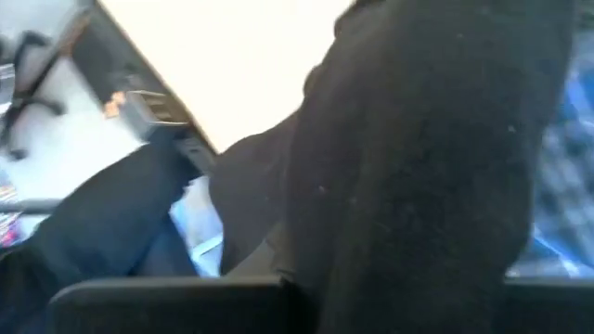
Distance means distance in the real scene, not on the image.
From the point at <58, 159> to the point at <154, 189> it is 1697 millimeters.
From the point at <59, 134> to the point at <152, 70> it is 1660 millimeters.
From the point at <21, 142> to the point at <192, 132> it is 2012 millimeters.
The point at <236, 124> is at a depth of 309 millimeters.
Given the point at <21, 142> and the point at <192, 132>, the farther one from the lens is the point at <21, 142>.
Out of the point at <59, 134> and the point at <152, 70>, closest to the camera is the point at <152, 70>.
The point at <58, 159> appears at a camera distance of 1602 millimeters.
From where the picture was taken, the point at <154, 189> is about 334 millimeters away.
